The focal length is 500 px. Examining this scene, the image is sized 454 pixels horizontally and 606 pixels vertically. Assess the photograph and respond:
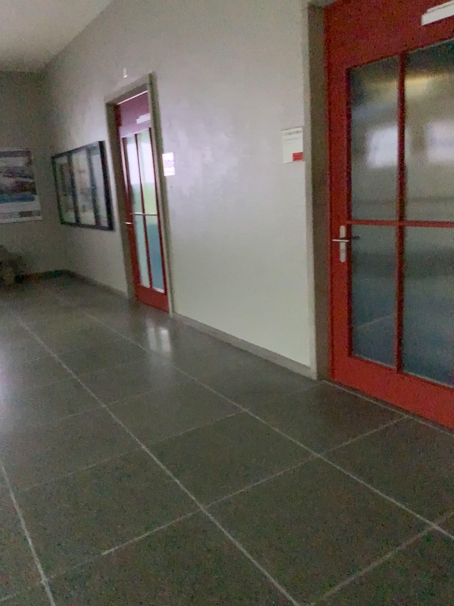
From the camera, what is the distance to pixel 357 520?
2.06 m

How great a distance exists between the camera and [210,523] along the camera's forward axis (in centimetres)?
212

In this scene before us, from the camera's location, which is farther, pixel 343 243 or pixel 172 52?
pixel 172 52

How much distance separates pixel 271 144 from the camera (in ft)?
11.6

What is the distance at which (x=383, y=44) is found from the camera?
2.69 m

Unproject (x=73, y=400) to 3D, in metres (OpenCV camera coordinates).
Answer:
(-1.05, 0.71, 3.44)

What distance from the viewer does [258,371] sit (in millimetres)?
3766

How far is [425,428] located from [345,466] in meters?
0.60

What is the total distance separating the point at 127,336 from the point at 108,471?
236 centimetres

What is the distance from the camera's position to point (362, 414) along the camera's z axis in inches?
116

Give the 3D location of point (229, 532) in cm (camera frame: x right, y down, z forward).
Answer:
(1, 97, 205)

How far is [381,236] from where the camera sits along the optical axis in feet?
13.6

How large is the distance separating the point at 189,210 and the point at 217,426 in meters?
2.40

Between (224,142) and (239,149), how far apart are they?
21 cm

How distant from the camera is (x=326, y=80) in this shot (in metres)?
3.05

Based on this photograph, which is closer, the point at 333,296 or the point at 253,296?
the point at 333,296

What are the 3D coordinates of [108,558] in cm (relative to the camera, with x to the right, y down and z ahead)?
(-45, 102, 194)

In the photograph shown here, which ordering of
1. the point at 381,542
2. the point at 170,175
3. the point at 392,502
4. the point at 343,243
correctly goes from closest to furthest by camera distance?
1. the point at 381,542
2. the point at 392,502
3. the point at 343,243
4. the point at 170,175

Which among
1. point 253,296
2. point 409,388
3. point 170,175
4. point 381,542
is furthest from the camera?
point 170,175

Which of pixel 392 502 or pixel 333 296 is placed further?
pixel 333 296

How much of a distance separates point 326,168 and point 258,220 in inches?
32.7

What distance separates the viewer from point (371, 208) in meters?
4.18

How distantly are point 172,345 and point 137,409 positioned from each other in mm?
1280
